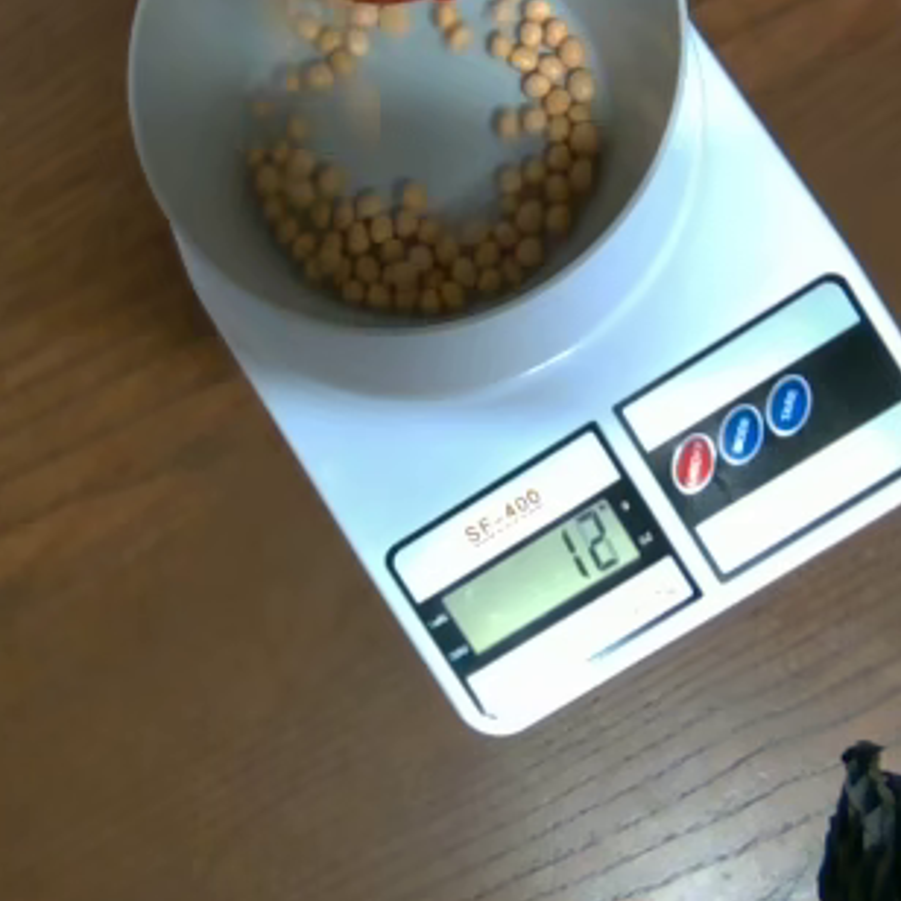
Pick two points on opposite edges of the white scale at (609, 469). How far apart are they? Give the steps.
Real size ≈ 15.1 cm
Opposite edges: (327, 506), (817, 209)
Apparent size = √((817 − 327)² + (506 − 209)²) = 573 px
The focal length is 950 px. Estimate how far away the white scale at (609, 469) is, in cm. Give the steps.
Distance = focal length × real size / apparent size = 950 × 15.1 / 573 = 25.0 cm
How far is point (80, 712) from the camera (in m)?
0.293
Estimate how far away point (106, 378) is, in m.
0.295
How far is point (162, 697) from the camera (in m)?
0.289
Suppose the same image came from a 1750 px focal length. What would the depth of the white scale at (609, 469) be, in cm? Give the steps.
Distance = focal length × real size / apparent size = 1750 × 15.1 / 573 = 46.1 cm
